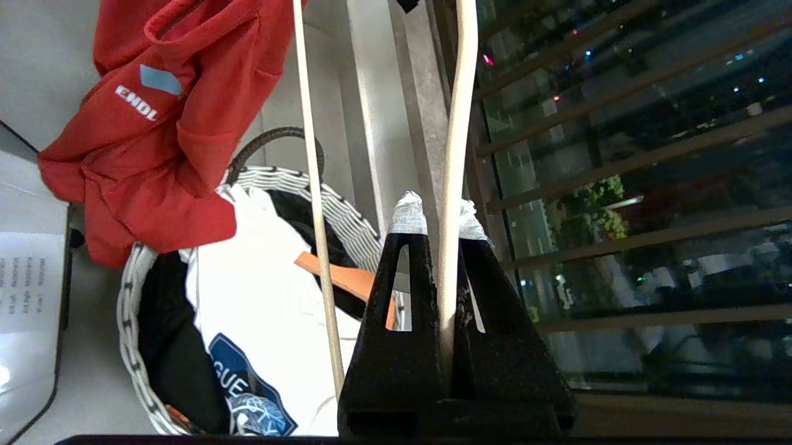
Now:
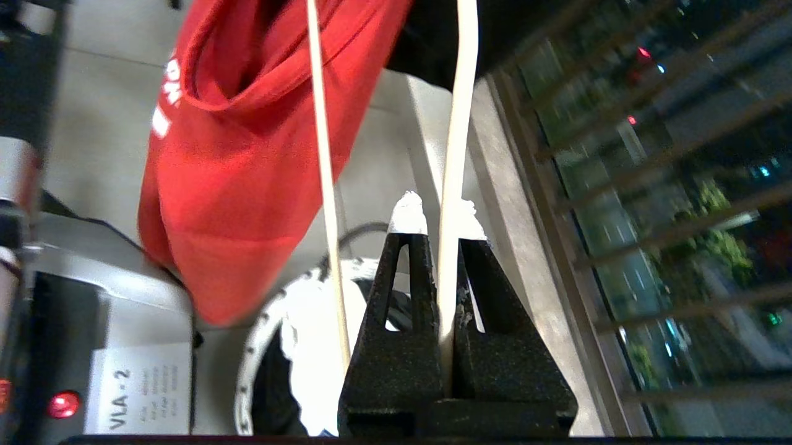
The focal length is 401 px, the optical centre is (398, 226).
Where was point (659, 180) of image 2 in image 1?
[566, 137]
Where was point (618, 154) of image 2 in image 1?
[535, 110]
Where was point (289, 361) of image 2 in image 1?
[187, 263]
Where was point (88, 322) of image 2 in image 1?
out of view
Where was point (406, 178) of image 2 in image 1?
[334, 105]
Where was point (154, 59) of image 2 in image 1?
out of view
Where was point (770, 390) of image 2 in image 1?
[623, 323]
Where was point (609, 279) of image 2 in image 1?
[515, 222]
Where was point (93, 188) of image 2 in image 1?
out of view
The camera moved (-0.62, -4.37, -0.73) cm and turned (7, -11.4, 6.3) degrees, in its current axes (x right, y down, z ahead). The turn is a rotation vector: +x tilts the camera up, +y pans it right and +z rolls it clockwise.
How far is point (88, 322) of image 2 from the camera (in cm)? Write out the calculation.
Match in image 1: out of view, so can't triangulate
Depth by eye ≈ 45.3 cm
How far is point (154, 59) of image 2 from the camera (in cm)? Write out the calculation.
Match in image 1: out of view, so can't triangulate
Depth by eye ≈ 98.2 cm
